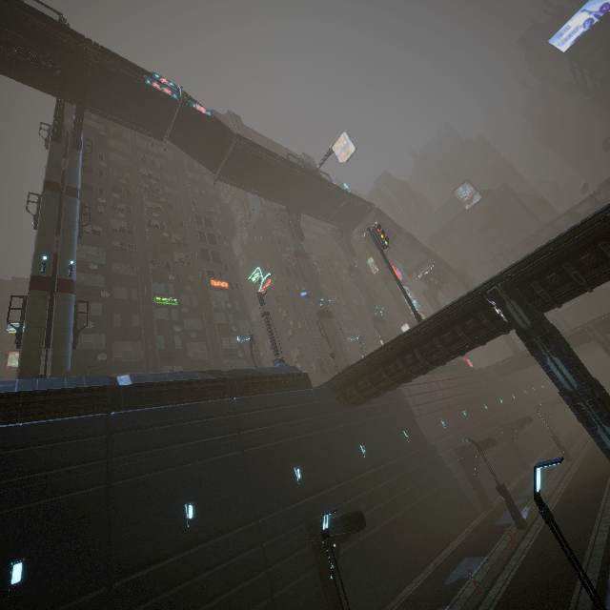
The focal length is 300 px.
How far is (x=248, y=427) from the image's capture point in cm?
1684

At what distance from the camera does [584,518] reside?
1762 cm

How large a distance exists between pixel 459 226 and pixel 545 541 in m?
72.0

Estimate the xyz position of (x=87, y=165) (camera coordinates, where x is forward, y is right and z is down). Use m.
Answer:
(33.28, -23.76, -15.24)

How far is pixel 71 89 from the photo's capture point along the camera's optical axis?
26.5 meters

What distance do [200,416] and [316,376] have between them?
904 inches

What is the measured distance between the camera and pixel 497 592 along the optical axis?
45.2 ft

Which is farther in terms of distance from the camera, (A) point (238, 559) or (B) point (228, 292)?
(B) point (228, 292)

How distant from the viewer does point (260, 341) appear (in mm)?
48250

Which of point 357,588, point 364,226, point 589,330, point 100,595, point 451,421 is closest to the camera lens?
point 100,595

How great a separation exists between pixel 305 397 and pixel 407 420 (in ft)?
36.4

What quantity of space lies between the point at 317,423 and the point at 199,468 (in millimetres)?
8069

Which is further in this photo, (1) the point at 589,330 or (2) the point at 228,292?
(1) the point at 589,330

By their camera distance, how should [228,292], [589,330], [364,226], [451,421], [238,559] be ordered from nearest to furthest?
[238,559], [451,421], [228,292], [589,330], [364,226]

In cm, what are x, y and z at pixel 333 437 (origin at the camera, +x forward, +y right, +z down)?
(2002, 185, 866)

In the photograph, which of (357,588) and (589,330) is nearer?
(357,588)

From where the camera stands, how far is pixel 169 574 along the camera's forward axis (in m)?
11.6

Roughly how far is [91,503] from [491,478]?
32.5m

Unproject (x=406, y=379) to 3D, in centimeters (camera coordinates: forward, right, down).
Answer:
(1975, 657, 484)

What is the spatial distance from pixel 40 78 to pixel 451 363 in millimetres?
50481

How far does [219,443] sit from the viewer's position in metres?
15.4

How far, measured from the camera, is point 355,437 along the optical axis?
21.5 meters

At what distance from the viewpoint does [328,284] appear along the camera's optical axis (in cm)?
5328
